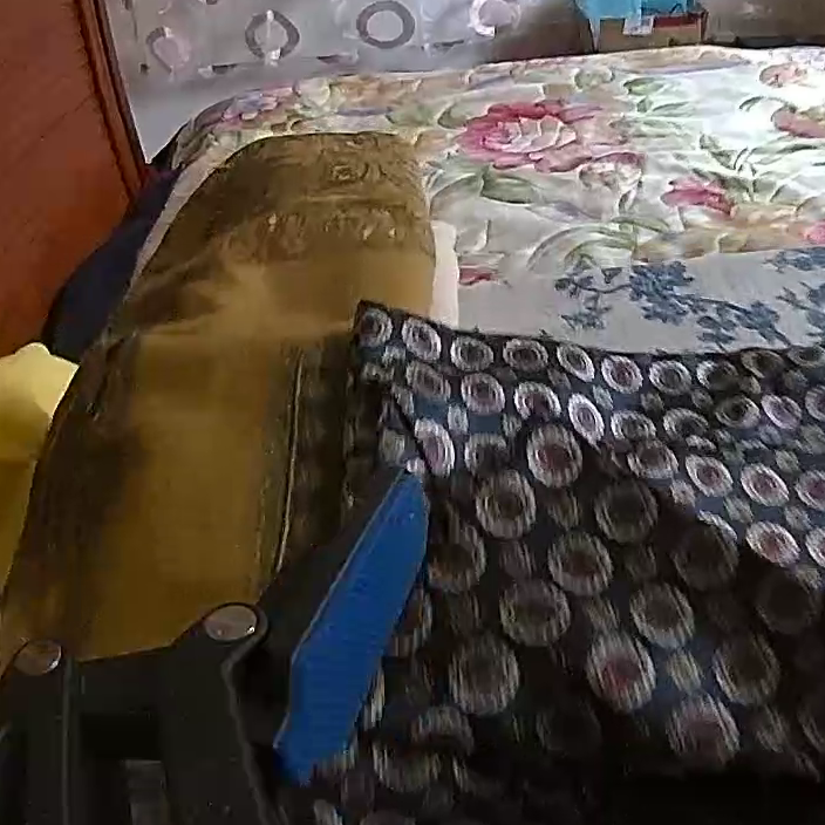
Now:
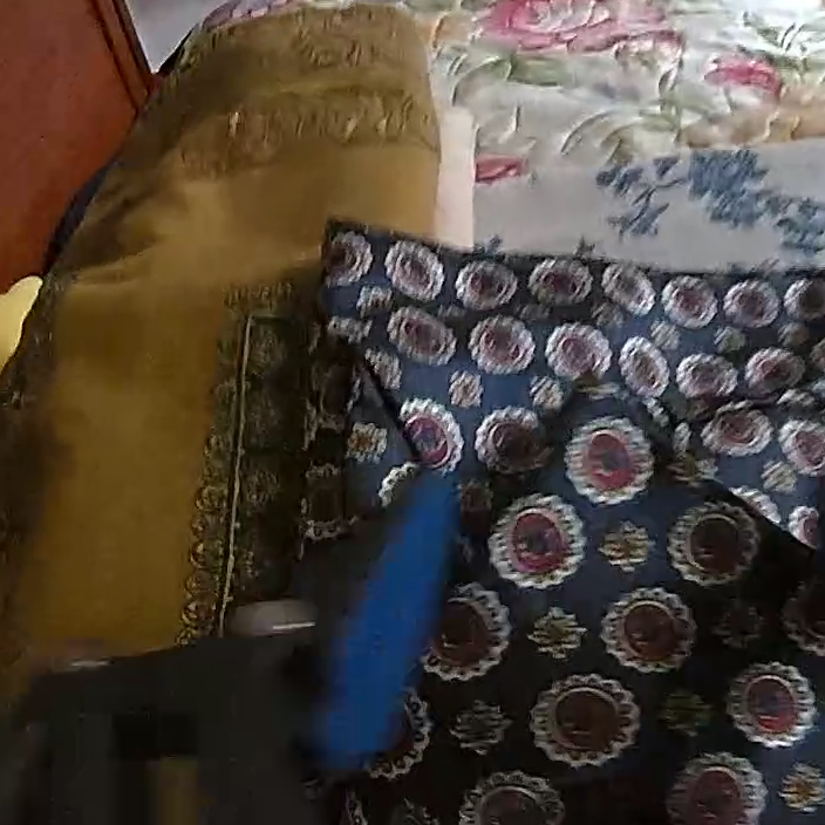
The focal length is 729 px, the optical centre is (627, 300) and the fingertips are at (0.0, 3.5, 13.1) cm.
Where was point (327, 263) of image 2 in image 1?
[359, 330]
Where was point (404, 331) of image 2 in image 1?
[416, 378]
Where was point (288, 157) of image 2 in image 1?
[316, 253]
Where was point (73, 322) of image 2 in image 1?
[151, 361]
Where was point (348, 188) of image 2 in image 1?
[365, 279]
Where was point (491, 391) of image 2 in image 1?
[475, 423]
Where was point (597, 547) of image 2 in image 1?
[546, 511]
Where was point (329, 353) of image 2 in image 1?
[363, 390]
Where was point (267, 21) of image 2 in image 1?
[292, 139]
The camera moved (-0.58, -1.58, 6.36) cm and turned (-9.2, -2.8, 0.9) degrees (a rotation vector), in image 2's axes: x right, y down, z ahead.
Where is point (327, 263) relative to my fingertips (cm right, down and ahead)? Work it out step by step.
Same point in image 1: (359, 330)
Lens distortion: large, but it has little effect on this depth
Without the rotation = (359, 330) rotated by (9.2, 2.8, -0.9) degrees = (397, 217)
Shift in x = 397 - 327 = 70 px
Pixels from centre = 397 - 627 = -230 px
Depth = (focal length × move right - pixels from centre × move ahead) / shift = (729 × (-0.58) - (-230) × 6.36) / 70 = (-422.82 - (-1462.8)) / 70 = 1039.98 / 70 = 14.9 cm
Right of the camera ≈ -6.5 cm
Down from the camera ≈ -0.8 cm
Offset = (right, down, depth) - fingertips = (-6.5, -0.8, 14.9) - (0.0, 3.5, 13.1) = (-6.5, -4.3, 1.8) cm
Between the fingers? no
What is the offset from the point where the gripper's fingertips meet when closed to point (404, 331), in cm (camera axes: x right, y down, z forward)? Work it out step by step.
Same point in image 1: (416, 378)
Lens distortion: small
Without the rotation = (416, 378) rotated by (9.2, 2.8, -0.9) degrees = (455, 263)
Shift in y = 263 - 331 = -68 px
Pixels from centre = 263 - 300 = -37 px
Depth = (focal length × move down - pixels from centre × move ahead) / shift = (729 × (-1.58) - (-37) × 6.36) / (-68) = (-1151.82 - (-235.32)) / (-68) = -916.5 / (-68) = 13.5 cm
Right of the camera ≈ -4.3 cm
Down from the camera ≈ 0.6 cm
Offset = (right, down, depth) - fingertips = (-4.3, 0.6, 13.5) - (0.0, 3.5, 13.1) = (-4.3, -2.9, 0.4) cm
Between the fingers? no
